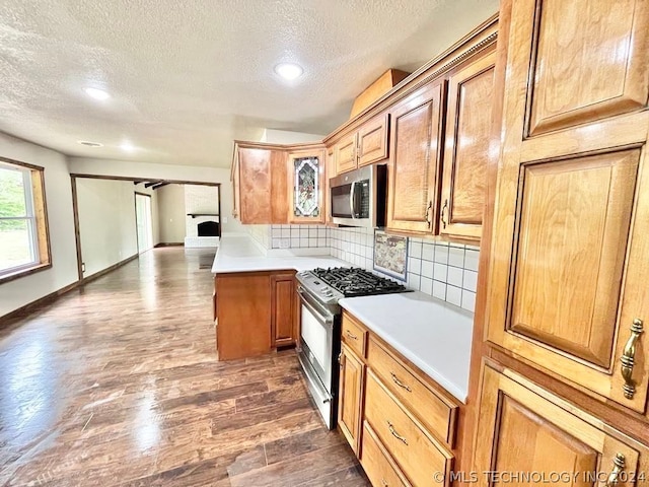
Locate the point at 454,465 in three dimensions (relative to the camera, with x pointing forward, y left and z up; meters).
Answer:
(0.90, -0.43, -0.73)

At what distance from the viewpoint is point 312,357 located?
2092 mm

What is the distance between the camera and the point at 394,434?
117 cm

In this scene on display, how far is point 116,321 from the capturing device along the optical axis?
11.6 feet

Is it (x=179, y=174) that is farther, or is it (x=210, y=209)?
(x=210, y=209)

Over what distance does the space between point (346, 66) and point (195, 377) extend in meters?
2.70

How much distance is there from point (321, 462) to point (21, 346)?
133 inches

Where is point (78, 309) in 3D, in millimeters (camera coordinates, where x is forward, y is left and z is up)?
(3900, 3517, -950)

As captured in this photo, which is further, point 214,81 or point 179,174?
point 179,174

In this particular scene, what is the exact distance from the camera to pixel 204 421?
186cm

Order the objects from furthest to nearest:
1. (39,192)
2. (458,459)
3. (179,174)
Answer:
1. (179,174)
2. (39,192)
3. (458,459)

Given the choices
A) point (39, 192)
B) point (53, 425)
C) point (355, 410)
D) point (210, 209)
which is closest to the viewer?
point (355, 410)

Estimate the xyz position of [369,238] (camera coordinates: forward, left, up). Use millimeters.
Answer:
(2475, -409, 41)

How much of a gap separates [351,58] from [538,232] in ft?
5.18

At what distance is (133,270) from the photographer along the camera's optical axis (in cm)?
650

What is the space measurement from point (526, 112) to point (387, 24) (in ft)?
3.65

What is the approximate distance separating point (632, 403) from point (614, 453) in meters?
0.11

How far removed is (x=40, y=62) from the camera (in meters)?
1.76

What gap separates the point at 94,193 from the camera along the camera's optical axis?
5.80 metres

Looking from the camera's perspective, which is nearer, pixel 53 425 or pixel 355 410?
pixel 355 410

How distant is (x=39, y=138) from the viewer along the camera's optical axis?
365 centimetres

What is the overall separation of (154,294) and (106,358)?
2.17 meters

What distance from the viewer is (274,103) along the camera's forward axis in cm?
239
